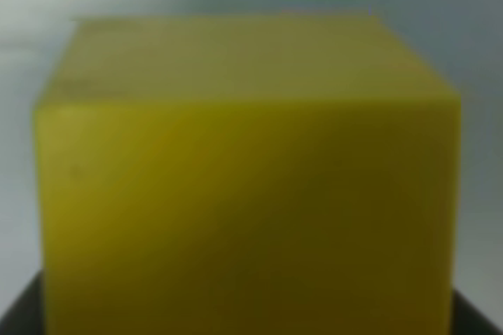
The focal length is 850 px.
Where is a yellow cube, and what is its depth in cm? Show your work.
Pixel: (248, 199)
Endpoints: (41, 220), (454, 220)
Span in the image = 454 - 41 = 413 px
Real span ≈ 4.2 cm
Depth = focal length * real span / span in the image = 850 * 4.2 / 413 = 8.6 cm
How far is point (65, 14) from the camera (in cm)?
17.1
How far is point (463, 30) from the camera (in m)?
0.170
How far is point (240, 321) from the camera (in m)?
0.089
